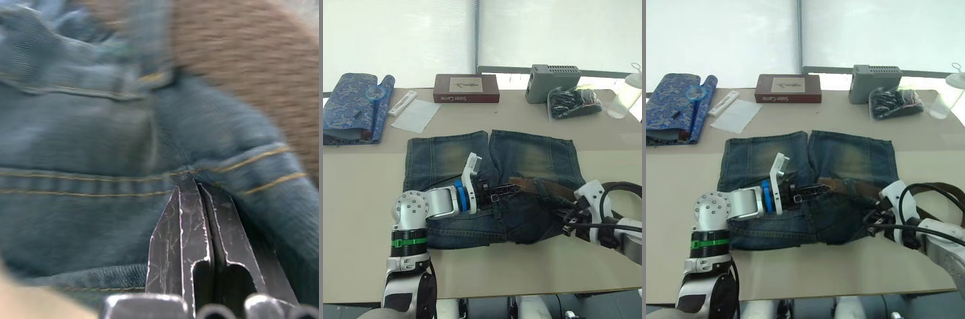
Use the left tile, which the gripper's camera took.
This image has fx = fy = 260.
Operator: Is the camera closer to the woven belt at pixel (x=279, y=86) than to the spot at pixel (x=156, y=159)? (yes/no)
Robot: Yes.
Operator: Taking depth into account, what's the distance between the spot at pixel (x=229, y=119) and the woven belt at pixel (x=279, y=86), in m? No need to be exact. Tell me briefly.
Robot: Somewhere around 0.02 m.
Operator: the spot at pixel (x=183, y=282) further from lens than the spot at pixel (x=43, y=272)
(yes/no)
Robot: No.
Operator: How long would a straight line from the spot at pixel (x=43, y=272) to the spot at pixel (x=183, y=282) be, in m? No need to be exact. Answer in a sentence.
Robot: It's about 0.08 m.
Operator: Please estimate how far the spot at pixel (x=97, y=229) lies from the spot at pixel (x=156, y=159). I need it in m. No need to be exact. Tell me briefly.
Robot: Roughly 0.04 m in a straight line.
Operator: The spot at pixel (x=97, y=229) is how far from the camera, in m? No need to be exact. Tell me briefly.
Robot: Looks like 0.11 m.
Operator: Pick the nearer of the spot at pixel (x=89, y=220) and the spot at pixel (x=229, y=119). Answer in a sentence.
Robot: The nearer one is the spot at pixel (x=229, y=119).
